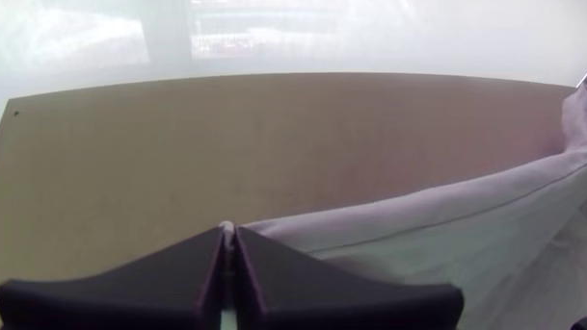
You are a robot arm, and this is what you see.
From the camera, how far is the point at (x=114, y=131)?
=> Approximately 0.296 m.
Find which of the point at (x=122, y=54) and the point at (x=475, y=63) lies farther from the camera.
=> That would be the point at (x=475, y=63).
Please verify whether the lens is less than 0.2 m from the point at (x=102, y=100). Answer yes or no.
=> No.
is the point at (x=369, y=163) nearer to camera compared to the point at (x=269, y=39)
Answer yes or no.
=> Yes.
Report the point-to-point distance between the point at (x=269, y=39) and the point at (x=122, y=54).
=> Looks like 0.269 m.
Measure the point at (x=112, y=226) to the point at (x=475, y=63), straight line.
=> Looks like 0.809 m.
